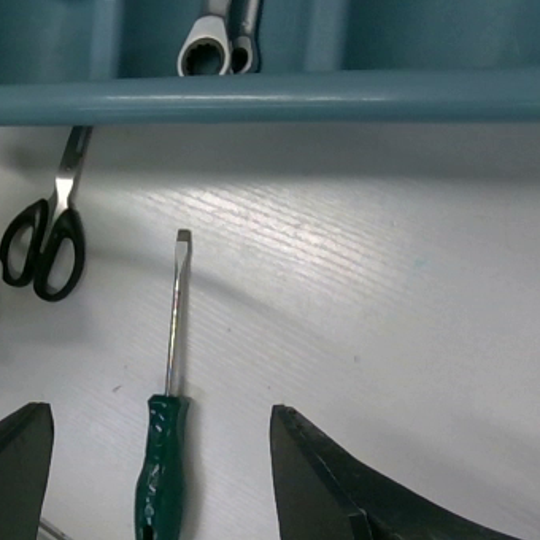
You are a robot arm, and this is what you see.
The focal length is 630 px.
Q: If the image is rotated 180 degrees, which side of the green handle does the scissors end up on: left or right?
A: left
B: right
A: B
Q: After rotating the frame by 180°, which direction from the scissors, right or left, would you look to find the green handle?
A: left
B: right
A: A
